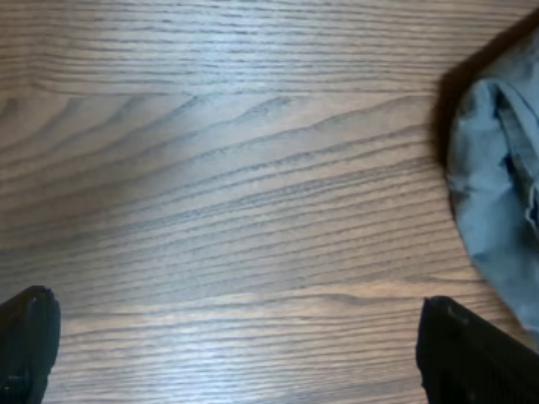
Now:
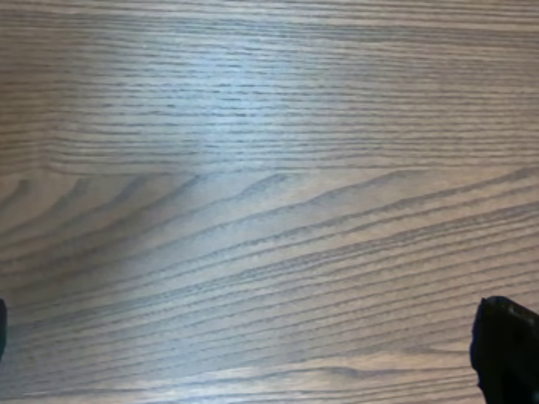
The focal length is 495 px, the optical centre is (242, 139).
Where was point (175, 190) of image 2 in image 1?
[172, 111]
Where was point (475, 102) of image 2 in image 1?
[491, 25]
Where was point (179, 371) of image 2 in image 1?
[178, 296]
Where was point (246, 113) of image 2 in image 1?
[247, 30]
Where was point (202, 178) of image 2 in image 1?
[201, 99]
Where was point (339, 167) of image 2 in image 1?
[344, 91]
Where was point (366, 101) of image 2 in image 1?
[375, 20]
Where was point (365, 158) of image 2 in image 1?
[372, 82]
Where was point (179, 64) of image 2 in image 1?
out of view
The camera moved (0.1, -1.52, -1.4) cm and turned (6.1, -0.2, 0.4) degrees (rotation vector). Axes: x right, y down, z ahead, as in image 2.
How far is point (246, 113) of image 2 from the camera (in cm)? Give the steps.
Same point in image 1: (247, 30)
Lens distortion: small
Without the rotation = (247, 30) rotated by (-6.1, 0.2, -0.4) degrees = (248, 84)
Parallax in y = 84 - 113 = -29 px
Pixels from centre = 84 - 139 = -55 px
Depth = (focal length * move down - pixels from centre * move ahead) / parallax = (495 * (-1.52) - (-55) * (-1.4)) / (-29) = (-752.4 - 77) / (-29) = -829.4 / (-29) = 28.6 cm
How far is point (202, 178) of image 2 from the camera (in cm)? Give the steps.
Same point in image 1: (201, 99)
Lens distortion: small
Without the rotation = (201, 99) rotated by (-6.1, 0.2, -0.4) degrees = (203, 152)
Parallax in y = 152 - 178 = -26 px
Pixels from centre = 152 - 139 = 13 px
Depth = (focal length * move down - pixels from centre * move ahead) / parallax = (495 * (-1.52) - 13 * (-1.4)) / (-26) = (-752.4 - (-18.2)) / (-26) = -734.2 / (-26) = 28.2 cm
